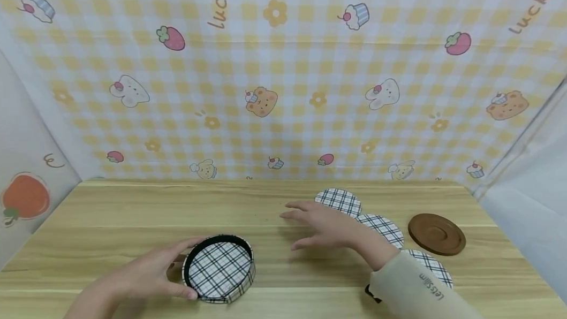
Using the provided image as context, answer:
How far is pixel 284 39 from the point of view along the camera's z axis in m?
0.44

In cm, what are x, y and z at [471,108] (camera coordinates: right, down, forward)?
(39.8, -12.0, 54.1)

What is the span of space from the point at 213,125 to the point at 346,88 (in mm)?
294

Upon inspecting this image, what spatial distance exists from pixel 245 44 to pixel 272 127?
18.5cm

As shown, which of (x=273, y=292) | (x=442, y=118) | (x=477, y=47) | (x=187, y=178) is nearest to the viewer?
(x=273, y=292)

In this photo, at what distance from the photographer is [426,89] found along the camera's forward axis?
1.706 feet

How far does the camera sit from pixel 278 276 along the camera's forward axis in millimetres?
443

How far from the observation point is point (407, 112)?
555 mm

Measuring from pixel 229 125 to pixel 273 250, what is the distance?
30.6 cm

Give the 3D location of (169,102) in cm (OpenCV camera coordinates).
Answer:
(-23.2, -12.8, 51.0)

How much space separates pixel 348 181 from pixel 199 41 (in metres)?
0.48

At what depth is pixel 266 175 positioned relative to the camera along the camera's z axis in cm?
64.4

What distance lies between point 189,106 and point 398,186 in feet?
1.79

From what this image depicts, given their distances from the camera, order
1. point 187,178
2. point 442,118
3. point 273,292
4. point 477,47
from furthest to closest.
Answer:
point 187,178 > point 442,118 > point 477,47 > point 273,292

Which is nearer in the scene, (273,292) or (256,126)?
(273,292)

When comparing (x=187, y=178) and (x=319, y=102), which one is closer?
(x=319, y=102)

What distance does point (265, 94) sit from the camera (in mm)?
497

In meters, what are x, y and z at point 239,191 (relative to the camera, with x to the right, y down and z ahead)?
(-0.109, 0.089, 0.611)

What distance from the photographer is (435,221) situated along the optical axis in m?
0.55

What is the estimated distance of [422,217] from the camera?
0.56 m

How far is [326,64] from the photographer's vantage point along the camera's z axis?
18.95 inches

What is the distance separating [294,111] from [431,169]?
405 millimetres

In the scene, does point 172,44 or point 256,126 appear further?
point 256,126
